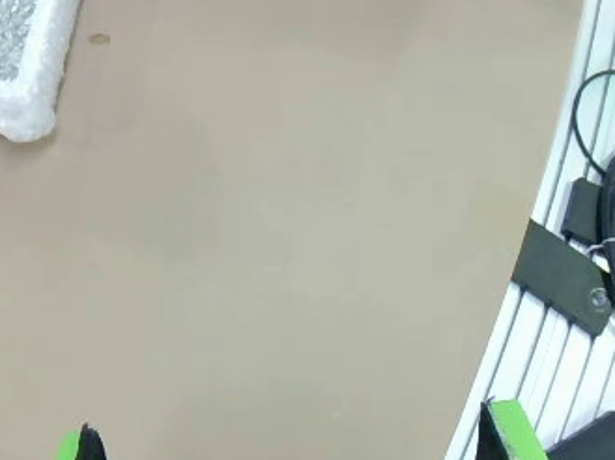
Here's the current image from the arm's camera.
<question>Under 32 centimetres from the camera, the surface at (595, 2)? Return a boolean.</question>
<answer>false</answer>
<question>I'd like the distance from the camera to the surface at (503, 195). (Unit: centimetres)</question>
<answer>The camera is 50.0 centimetres from the surface at (503, 195).</answer>
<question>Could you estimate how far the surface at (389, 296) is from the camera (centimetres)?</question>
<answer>Its depth is about 47.3 centimetres.</answer>
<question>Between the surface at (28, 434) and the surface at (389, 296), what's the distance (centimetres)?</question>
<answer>I get 27.0 centimetres.</answer>
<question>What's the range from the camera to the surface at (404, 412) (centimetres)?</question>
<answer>Maybe 45.5 centimetres.</answer>
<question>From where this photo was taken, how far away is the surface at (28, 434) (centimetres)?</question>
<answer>Roughly 42.2 centimetres from the viewpoint.</answer>
